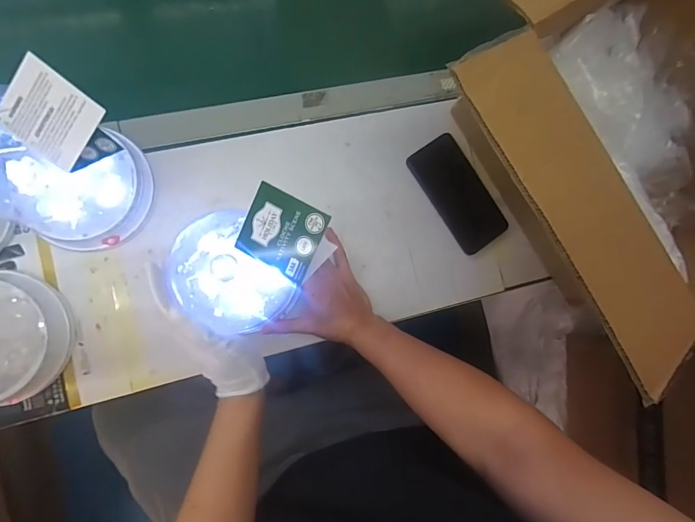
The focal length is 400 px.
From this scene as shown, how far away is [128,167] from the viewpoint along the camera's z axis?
1.589ft

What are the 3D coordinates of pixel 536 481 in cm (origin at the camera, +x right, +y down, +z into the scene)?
(13.3, 15.4, 28.2)

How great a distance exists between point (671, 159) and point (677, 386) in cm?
32.5

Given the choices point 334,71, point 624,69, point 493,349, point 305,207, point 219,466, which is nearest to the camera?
point 305,207

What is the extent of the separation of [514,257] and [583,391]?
0.430 metres

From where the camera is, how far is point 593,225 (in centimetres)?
43.6

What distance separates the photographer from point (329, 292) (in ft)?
1.639

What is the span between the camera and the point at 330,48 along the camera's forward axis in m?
0.831

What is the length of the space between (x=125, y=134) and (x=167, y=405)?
380mm

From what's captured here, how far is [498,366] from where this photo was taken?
0.954 m

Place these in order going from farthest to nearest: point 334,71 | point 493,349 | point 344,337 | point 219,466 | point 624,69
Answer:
point 493,349, point 334,71, point 624,69, point 344,337, point 219,466

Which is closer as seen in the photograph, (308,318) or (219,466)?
(219,466)

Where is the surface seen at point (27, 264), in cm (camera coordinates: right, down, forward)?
(-39.2, 0.5, 49.3)

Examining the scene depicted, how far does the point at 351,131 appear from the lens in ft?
1.845

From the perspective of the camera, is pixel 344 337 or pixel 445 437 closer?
pixel 445 437

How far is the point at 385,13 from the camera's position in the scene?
2.124ft

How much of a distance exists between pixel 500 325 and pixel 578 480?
27.64 inches

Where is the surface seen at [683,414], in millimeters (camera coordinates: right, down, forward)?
(488, 223, 585)

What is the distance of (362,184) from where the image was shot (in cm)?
57.1

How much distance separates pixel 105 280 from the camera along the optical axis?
0.506 meters

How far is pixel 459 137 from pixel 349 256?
232mm

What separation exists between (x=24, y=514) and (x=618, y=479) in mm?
1329
